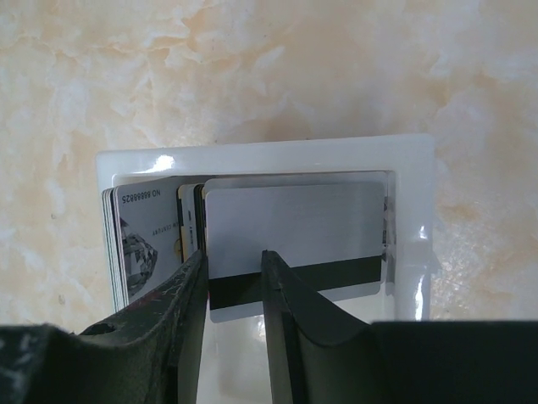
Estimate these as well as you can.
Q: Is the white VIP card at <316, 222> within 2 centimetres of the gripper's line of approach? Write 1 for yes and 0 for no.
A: 0
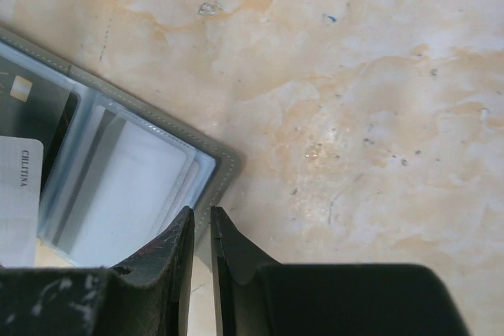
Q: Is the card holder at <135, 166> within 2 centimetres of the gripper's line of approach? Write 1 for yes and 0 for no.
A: 0
